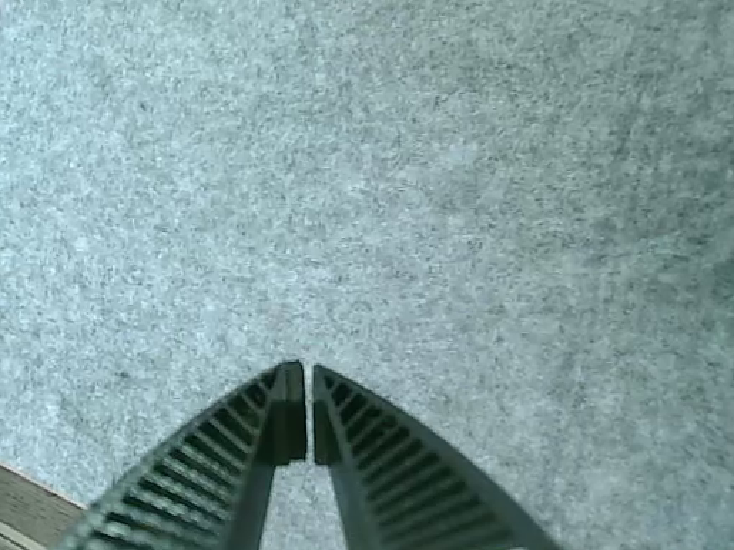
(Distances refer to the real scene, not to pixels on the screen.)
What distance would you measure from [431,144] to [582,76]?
0.066 metres

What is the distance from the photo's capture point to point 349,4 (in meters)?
0.303

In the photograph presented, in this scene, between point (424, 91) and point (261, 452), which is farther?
point (424, 91)

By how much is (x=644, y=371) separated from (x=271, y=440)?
0.181 meters

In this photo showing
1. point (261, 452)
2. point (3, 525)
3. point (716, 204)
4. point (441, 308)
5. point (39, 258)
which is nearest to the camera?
point (261, 452)

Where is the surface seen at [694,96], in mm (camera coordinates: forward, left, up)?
(248, -123, 67)

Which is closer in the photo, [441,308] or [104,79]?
[441,308]

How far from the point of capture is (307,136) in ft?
1.012

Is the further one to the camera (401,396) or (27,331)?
(27,331)

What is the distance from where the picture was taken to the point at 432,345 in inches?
11.07

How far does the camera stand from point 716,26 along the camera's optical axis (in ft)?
0.807

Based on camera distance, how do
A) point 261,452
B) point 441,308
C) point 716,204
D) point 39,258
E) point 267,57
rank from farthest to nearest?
1. point 39,258
2. point 267,57
3. point 441,308
4. point 716,204
5. point 261,452

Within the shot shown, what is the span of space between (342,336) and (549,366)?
9.2 cm

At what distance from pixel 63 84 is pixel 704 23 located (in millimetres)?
328

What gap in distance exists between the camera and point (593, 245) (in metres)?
0.259

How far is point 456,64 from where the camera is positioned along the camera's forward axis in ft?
0.927

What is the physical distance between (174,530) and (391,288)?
20.8cm

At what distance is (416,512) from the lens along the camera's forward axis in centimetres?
9.0

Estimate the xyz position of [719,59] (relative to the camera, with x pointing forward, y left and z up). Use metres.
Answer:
(0.245, -0.131, 0.080)

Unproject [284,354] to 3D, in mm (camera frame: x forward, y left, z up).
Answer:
(308, 40, -38)

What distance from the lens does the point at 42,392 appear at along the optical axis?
1.196ft

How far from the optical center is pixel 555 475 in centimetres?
26.0

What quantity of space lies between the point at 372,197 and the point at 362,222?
13mm
